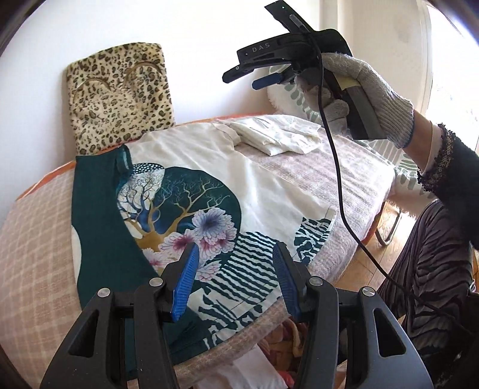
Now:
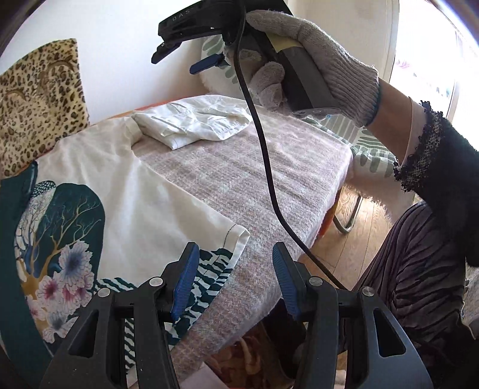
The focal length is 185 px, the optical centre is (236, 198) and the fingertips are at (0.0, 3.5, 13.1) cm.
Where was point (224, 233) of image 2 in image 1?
[326, 209]
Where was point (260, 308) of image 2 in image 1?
[344, 258]
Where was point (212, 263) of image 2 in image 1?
[318, 226]
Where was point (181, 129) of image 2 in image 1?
[276, 141]
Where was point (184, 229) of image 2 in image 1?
[297, 206]
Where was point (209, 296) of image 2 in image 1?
[319, 244]
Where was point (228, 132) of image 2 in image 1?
[308, 148]
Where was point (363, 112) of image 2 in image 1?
[401, 139]
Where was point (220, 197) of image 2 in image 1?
[314, 191]
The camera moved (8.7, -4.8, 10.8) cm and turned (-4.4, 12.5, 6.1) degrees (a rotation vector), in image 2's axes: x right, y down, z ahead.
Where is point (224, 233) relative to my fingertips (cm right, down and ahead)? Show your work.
In image 1: (326, 209)
Lens distortion: too large to triangulate
Estimated depth ≈ 18.8 cm
Right of the camera = (x − centre x) × depth / focal length = (224 − 236) × 18.8 / 185 = -1.2 cm
Down from the camera = (y − centre y) × depth / focal length = (233 − 198) × 18.8 / 185 = 3.6 cm
From the fingertips = (right, down, depth) − fingertips = (-1.2, 3.6, 18.8) − (0.0, 3.5, 13.1) = (-1.2, 0.1, 5.7) cm
Between the fingers? no
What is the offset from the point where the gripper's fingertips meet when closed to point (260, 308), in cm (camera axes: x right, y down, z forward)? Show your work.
In image 1: (344, 258)
Lens distortion: large, but it mostly cancels out here
With the camera's turn undone = (344, 258) rotated by (4.4, -12.5, -6.1) degrees = (298, 229)
Parallax in y = 229 − 308 = -79 px
Pixels from centre = 229 − 198 = 31 px
Depth = (focal length × move down − pixels from centre × move ahead) / parallax = (185 × (-4.8) − 31 × 10.8) / (-79) = (-888 − 334.8) / (-79) = -1222.8 / (-79) = 15.5 cm
Right of the camera ≈ 2.4 cm
Down from the camera ≈ 10.7 cm
From the fingertips = (right, down, depth) − fingertips = (2.4, 10.7, 15.5) − (0.0, 3.5, 13.1) = (2.4, 7.2, 2.4) cm
Between the fingers? no
